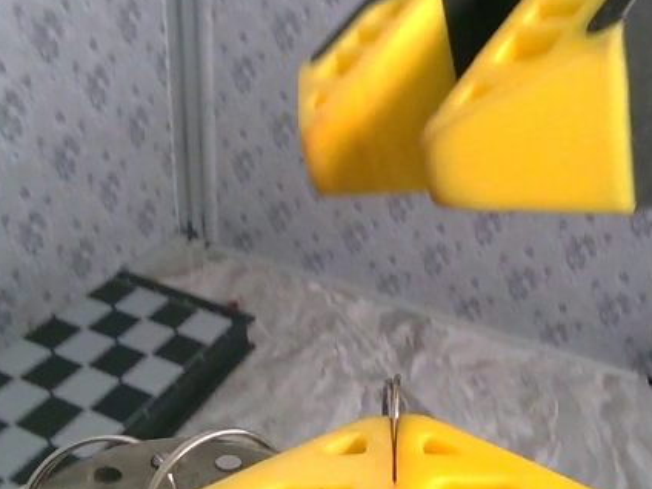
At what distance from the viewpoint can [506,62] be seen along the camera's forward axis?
0.111 m

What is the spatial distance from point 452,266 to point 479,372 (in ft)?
0.563

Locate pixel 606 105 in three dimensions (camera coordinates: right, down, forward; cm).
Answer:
(4.8, -2.4, 9.8)

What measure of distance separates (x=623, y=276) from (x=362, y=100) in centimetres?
66.2

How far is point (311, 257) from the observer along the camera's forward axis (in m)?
0.882

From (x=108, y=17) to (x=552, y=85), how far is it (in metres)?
0.682

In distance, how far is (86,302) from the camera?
666 millimetres

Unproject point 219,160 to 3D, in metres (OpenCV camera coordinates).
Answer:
(-0.150, -0.120, 0.873)

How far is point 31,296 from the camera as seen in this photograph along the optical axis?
0.692 meters

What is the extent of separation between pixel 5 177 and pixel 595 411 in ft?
2.117

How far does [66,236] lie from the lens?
0.716 meters

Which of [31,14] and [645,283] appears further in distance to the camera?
[645,283]

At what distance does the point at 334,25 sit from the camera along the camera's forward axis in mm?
712

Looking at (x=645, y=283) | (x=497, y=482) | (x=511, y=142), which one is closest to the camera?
(x=497, y=482)

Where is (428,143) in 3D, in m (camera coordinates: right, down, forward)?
(0.018, -0.018, 0.104)

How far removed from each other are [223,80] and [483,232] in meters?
0.395

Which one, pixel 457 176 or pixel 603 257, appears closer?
pixel 457 176

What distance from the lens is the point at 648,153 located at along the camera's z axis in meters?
0.108

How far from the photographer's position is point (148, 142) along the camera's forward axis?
80.0 centimetres

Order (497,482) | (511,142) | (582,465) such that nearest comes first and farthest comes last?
(497,482), (511,142), (582,465)

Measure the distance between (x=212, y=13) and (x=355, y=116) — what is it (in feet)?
2.317

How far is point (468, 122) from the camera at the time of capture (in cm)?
10.1

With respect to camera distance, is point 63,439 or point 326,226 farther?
point 326,226
